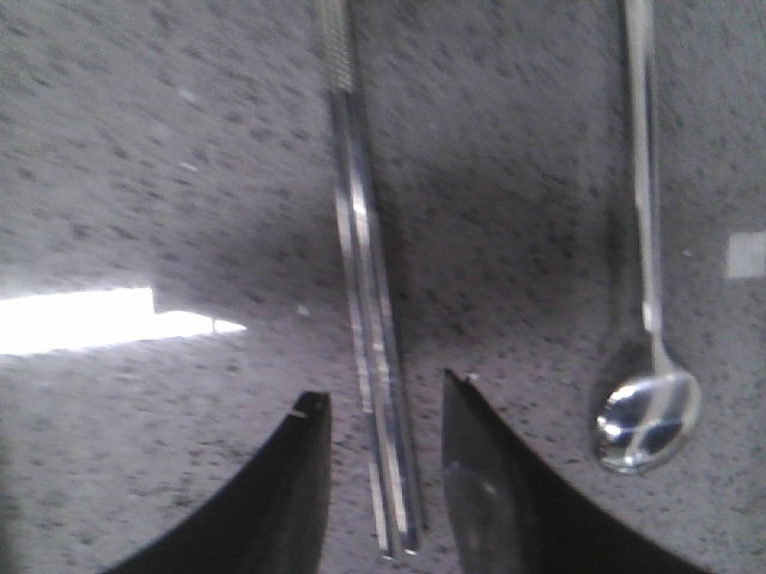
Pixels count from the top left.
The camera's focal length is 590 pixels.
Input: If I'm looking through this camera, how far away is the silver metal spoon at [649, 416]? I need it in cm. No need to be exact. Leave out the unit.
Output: 20
